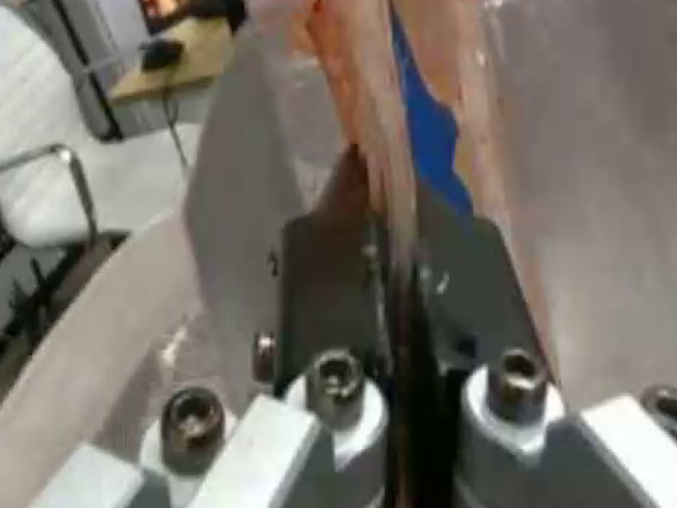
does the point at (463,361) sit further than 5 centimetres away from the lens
Yes.
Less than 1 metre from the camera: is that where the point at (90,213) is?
No.
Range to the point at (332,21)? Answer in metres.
About 0.129 metres.
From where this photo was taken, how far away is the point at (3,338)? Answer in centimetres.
About 282.9 centimetres.
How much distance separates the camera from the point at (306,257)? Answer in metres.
About 0.118 metres.
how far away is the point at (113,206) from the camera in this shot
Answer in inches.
About 82.1 inches.
